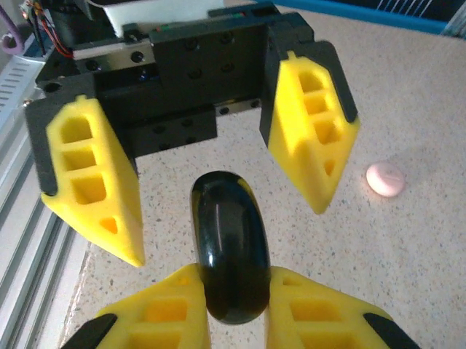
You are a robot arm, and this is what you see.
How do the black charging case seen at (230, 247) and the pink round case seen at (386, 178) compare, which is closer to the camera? The black charging case.
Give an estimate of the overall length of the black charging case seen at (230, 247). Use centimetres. 4.5 cm.
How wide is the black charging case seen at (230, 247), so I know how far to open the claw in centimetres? 1.9 cm.
